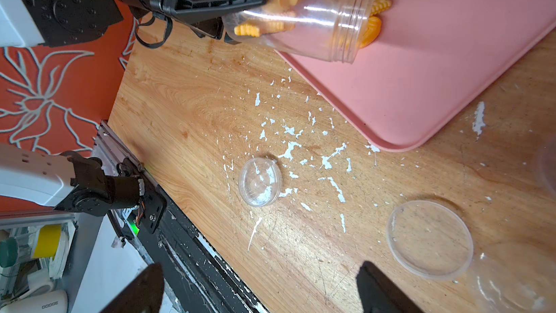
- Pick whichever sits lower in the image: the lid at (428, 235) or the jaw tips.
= the jaw tips
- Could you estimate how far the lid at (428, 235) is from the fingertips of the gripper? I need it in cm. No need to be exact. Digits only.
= 20
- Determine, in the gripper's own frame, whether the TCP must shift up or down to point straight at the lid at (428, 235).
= down
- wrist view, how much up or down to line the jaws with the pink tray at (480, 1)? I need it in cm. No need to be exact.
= up 11
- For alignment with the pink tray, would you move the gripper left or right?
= right
